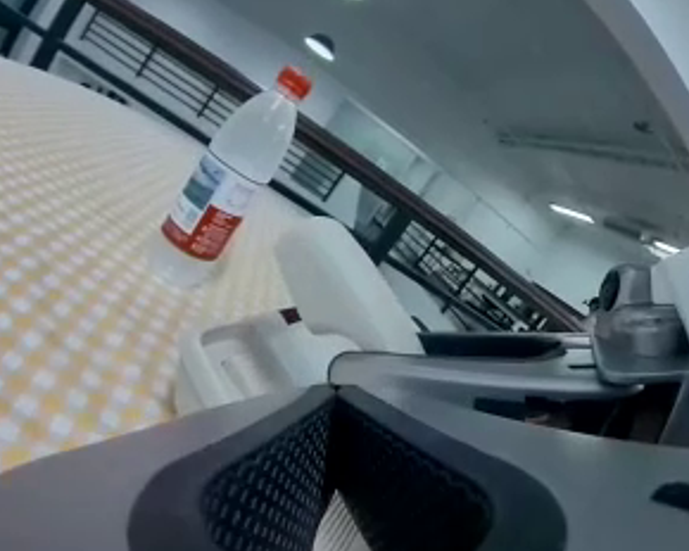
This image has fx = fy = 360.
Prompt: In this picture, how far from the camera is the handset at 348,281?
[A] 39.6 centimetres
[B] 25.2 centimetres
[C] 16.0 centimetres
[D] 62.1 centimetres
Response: [C] 16.0 centimetres

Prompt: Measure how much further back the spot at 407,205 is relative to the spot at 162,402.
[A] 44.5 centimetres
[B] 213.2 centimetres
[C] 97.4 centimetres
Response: [C] 97.4 centimetres

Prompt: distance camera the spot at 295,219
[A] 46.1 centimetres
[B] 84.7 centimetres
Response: [B] 84.7 centimetres

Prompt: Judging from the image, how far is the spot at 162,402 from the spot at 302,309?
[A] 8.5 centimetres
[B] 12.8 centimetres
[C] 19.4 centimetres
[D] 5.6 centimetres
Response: [B] 12.8 centimetres

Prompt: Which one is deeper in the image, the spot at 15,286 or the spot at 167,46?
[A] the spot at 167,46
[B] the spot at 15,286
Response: [A] the spot at 167,46

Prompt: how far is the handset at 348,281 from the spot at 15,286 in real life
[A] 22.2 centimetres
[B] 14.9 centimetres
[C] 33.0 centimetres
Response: [A] 22.2 centimetres

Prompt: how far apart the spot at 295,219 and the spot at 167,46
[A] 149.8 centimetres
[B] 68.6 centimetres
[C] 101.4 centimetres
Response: [B] 68.6 centimetres

